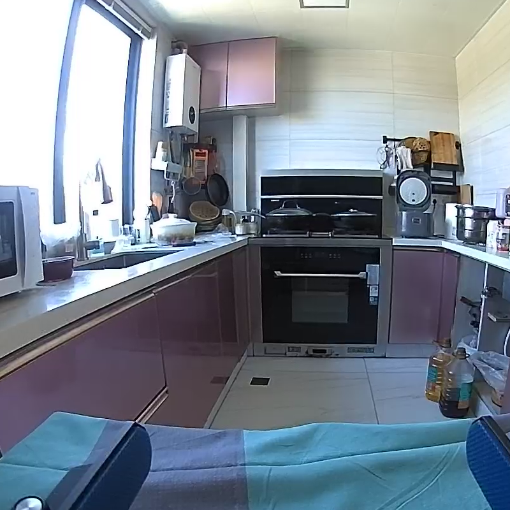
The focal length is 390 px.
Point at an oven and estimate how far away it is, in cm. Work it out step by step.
Position in the image: (323, 292)
Edges: (260, 296), (388, 297)
Size in the image = √((388 − 260)² + (297 − 296)²) = 128 px
True size ≈ 83.4 cm
Distance = focal length × true size / size in the image = 390 × 83.4 / 128 = 254.1 cm
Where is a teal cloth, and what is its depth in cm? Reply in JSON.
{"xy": [33, 468], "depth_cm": 33.1}
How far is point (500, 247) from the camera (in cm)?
186.3
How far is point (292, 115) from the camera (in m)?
2.723
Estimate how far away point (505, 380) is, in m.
1.563
